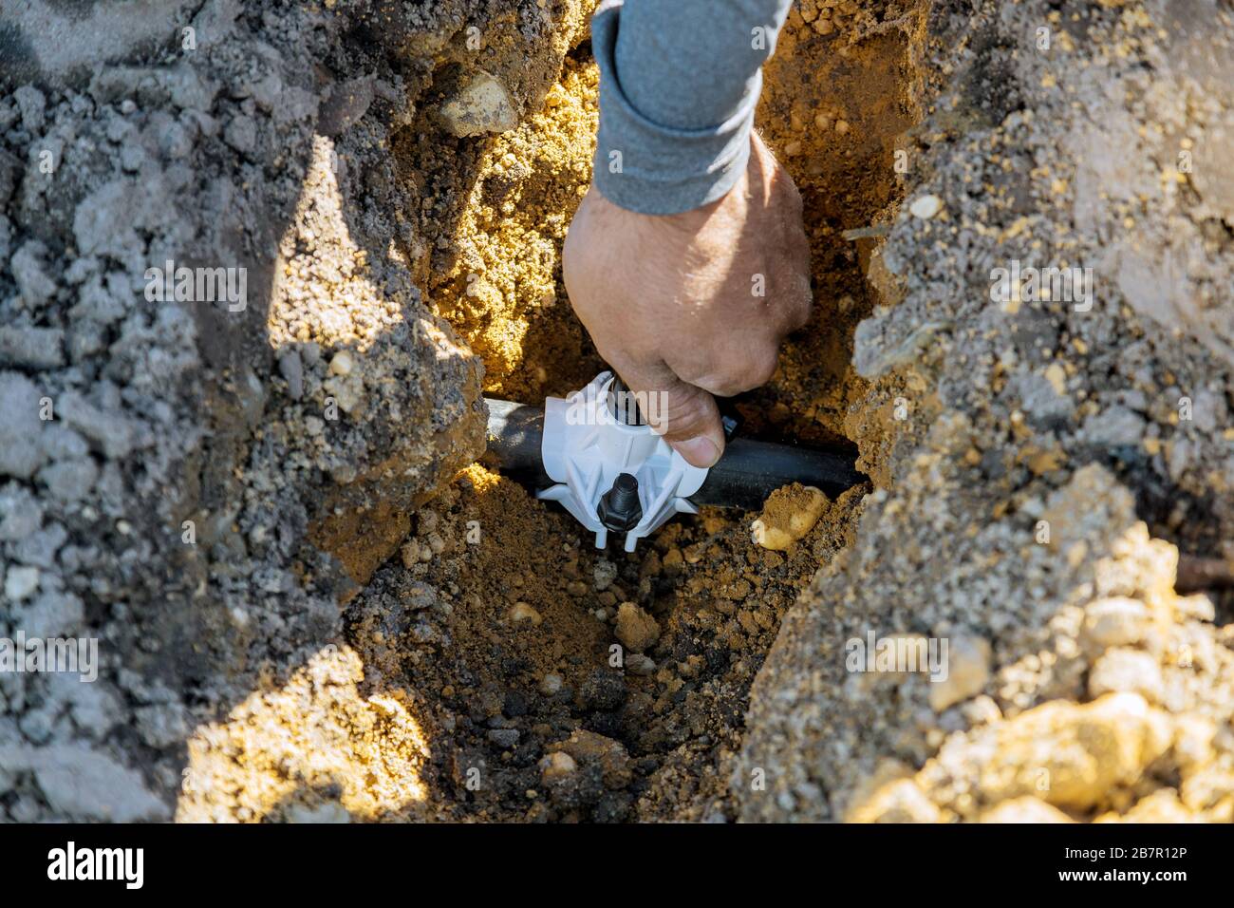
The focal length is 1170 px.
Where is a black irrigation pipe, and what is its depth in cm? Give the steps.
Pixel: (722, 480)
Edge pixels: (489, 439), (863, 480)
Span in the image = sqrt((863 - 489)**2 + (480 - 439)**2) = 376 px
True span ~ 15.2 cm
Depth = focal length * true span / span in the image = 1170 * 15.2 / 376 = 47.3 cm
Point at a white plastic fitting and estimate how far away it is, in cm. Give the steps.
Pixel: (609, 456)
Edge pixels: (544, 411), (696, 513)
Span in the image = sqrt((696 - 544)**2 + (513 - 411)**2) = 183 px
True span ~ 7.6 cm
Depth = focal length * true span / span in the image = 1170 * 7.6 / 183 = 48.6 cm
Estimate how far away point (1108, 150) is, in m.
0.34
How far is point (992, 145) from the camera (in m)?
0.36
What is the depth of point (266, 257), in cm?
36.4
